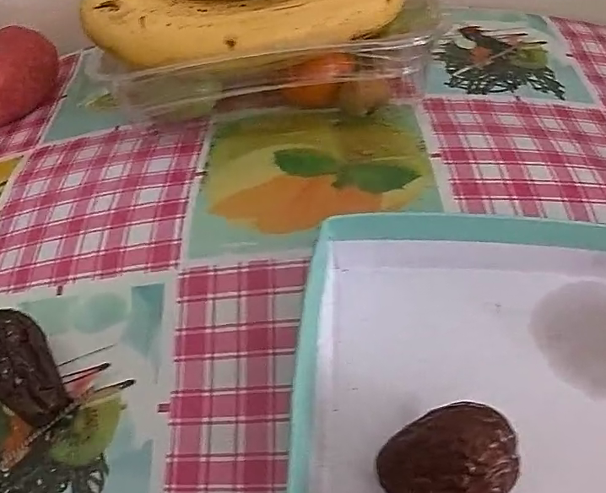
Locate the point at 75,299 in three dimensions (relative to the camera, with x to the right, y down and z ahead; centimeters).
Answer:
(-10.4, 2.0, 22.3)

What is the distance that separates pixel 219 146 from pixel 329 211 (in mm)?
80

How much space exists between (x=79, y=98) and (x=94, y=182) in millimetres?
114

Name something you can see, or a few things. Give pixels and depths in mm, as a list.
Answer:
- tray (573,233): 182 mm

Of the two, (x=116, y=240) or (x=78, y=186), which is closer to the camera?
(x=116, y=240)

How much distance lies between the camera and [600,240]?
0.597 ft

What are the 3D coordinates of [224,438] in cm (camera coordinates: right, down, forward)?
(-2.9, 7.0, 17.9)

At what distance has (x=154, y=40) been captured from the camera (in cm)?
23.6

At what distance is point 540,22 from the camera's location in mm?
344

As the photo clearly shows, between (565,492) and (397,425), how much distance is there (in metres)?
0.066

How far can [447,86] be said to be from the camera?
30.0 centimetres

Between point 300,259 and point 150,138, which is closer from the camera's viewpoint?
point 300,259

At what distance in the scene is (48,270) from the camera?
0.772 feet

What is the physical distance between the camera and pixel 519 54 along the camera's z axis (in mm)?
320

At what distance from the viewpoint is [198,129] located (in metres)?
0.290

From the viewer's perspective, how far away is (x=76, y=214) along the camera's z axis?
255 millimetres

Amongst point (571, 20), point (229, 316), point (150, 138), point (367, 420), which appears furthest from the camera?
point (571, 20)

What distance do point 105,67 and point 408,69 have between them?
0.500 feet
